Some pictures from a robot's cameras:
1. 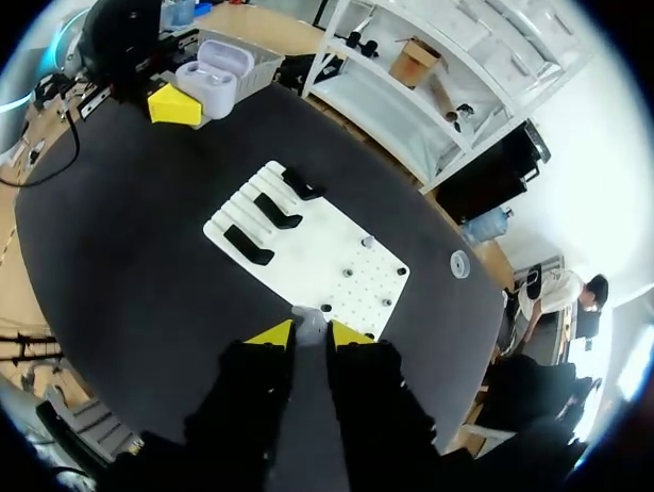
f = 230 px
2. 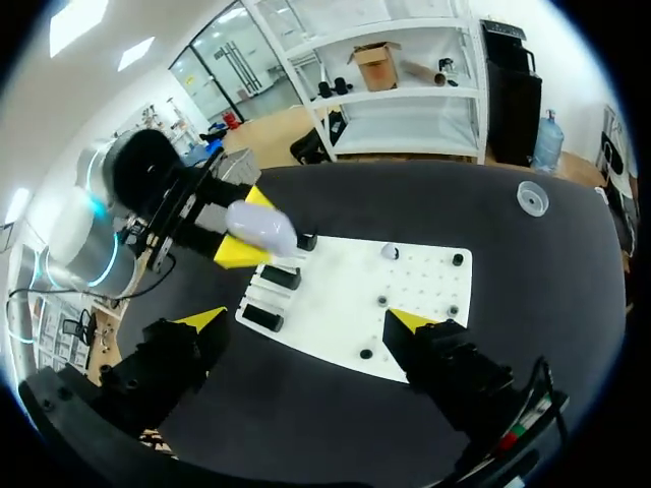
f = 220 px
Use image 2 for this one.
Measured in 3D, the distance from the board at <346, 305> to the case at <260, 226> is 0.5 ft.
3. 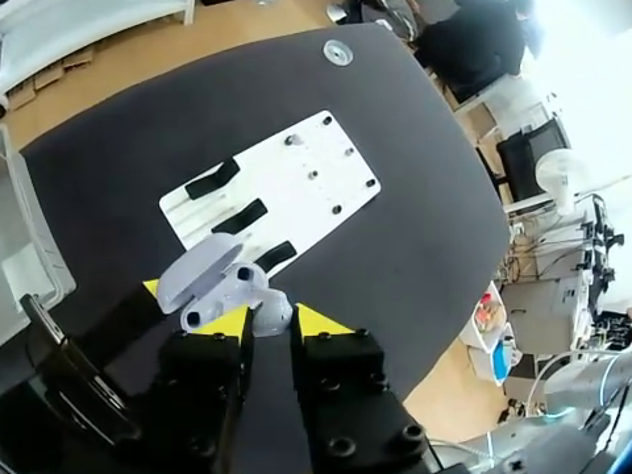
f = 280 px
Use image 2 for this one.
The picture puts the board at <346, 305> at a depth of 0.8 ft.
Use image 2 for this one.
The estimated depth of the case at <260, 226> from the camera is 0.5 ft.
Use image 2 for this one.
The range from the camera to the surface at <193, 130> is 12.7 ft.
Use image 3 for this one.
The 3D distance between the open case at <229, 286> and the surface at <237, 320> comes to 0.1 ft.
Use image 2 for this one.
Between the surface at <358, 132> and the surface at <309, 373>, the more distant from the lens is the surface at <358, 132>.
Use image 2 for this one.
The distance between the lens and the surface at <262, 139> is 9.3 ft.
